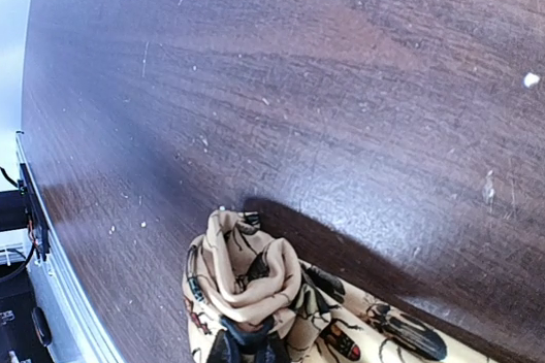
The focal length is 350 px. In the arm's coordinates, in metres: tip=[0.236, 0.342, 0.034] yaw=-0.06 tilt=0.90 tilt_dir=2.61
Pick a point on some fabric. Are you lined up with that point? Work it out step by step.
Fabric: at (358, 351)
Going straight down, the gripper lands at: (300, 316)
Error right in the picture ≈ 0.028 m
Error up in the picture ≈ 0.003 m
Picture right, in the arm's axes = (cos(yaw), sin(yaw)) = (cos(-0.06), sin(-0.06)) = (0.998, -0.060)
Picture up, in the arm's axes = (-sin(yaw), cos(yaw)) = (0.060, 0.998)
Move = error right × picture right + error up × picture up = 0.028 × (0.998, -0.060) + 0.003 × (0.060, 0.998) = (0.028, 0.001) m
Target = tip + move = (0.236, 0.342) + (0.028, 0.001) = (0.264, 0.343) m
Length of the move = √(0.028² + 0.001²) = 0.028 m
Lined up (within 0.02 m)? 0.028 ≥ 0.02, so no
